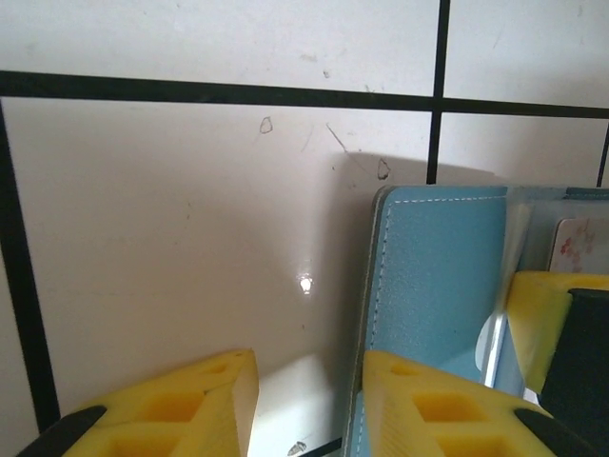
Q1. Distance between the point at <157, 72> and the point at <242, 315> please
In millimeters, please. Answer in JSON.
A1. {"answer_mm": 55}

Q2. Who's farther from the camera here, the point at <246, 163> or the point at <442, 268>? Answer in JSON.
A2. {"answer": "point at <442, 268>"}

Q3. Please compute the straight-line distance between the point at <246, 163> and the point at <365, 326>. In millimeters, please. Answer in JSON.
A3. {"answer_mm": 51}

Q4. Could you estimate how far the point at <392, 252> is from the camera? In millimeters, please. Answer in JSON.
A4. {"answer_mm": 97}

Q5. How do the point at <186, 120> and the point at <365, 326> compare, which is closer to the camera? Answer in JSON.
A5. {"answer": "point at <186, 120>"}

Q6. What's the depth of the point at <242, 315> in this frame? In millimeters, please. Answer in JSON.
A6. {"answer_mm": 89}

